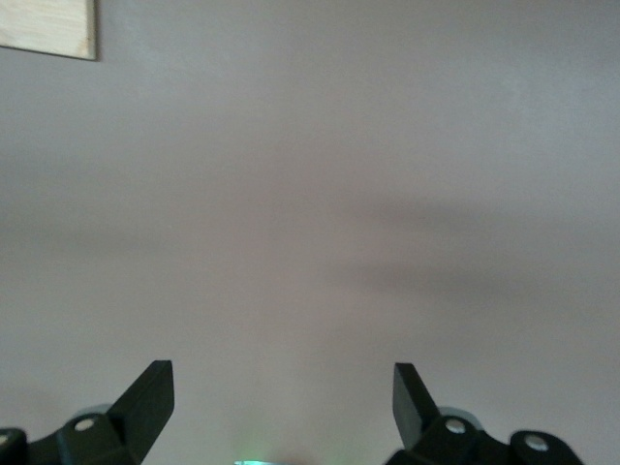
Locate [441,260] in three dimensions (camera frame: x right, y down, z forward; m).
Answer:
(0.188, 0.038, 0.547)

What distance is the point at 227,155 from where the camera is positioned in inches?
19.70

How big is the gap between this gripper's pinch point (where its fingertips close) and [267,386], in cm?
48.7

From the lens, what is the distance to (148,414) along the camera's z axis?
12.7 centimetres

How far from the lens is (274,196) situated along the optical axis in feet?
1.697

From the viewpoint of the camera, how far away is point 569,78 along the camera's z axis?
1.562 ft

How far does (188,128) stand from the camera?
1.605 ft

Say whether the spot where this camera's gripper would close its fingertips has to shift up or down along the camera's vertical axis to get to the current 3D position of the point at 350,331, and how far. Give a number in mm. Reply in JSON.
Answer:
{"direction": "down", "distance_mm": 92}

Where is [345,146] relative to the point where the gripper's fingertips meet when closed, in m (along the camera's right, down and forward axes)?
(0.054, -0.176, 0.335)

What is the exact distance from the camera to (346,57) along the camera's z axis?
0.466 metres

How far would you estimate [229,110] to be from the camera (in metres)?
0.484

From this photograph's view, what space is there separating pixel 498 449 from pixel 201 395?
0.600 meters

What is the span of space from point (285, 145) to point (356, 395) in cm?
41.6

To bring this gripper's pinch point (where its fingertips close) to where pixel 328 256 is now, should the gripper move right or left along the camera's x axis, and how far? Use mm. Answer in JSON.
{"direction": "right", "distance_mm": 35}

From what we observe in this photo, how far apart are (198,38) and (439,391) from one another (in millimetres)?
632

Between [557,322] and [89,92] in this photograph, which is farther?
[557,322]

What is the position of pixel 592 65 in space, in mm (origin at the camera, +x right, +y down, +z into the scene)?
(355, -214, 472)

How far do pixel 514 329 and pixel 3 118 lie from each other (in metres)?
0.784

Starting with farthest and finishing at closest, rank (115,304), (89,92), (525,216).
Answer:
(115,304)
(525,216)
(89,92)

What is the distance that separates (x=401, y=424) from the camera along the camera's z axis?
0.133 meters

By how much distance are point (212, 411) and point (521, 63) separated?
2.255ft

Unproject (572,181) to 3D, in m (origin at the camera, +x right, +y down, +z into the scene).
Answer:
(0.360, -0.073, 0.515)

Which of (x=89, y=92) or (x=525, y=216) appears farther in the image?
(x=525, y=216)

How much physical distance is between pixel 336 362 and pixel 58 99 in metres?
0.539

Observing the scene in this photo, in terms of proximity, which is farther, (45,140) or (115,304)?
(115,304)

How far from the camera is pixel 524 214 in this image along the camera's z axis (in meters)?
0.528

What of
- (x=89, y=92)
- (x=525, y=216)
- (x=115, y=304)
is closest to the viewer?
(x=89, y=92)
